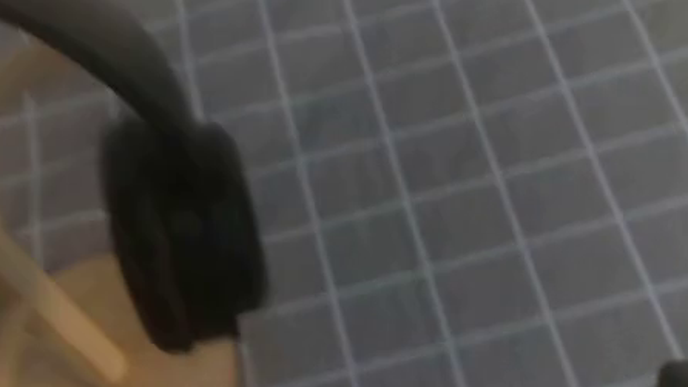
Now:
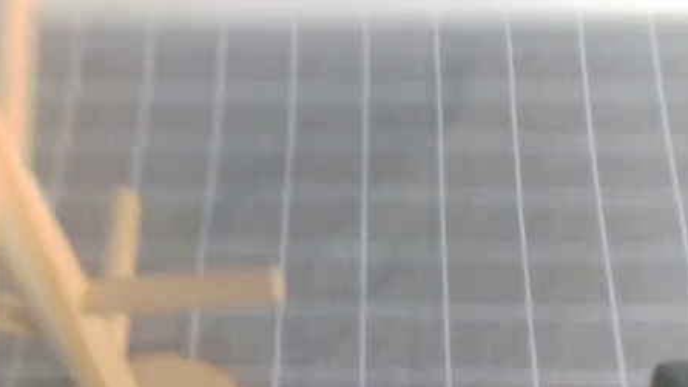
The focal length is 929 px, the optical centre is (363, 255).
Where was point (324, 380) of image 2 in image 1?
[276, 239]
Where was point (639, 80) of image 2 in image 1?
out of view
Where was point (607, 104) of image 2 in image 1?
out of view
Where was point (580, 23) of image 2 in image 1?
out of view
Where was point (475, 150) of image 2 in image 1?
out of view
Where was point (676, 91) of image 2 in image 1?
out of view
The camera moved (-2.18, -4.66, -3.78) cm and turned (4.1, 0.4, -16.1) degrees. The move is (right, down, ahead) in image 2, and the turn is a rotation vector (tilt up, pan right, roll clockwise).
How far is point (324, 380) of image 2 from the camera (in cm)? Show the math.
Match in image 1: (276, 239)
Lens distortion: small
With the camera's turn undone = (276, 239) rotated by (-4.1, -0.4, 16.1) degrees = (268, 280)
Shift in y = 280 - 380 = -100 px
Pixels from centre = 280 - 255 = 25 px
Depth = (focal length × move down - pixels from centre × move ahead) / shift = (929 × (-4.66) - 25 × (-3.78)) / (-100) = (-4329.14 - (-94.5)) / (-100) = -4234.64 / (-100) = 42.3 cm
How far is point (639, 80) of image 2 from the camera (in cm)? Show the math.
Match in image 1: out of view, so can't triangulate
Depth ≈ 53.6 cm
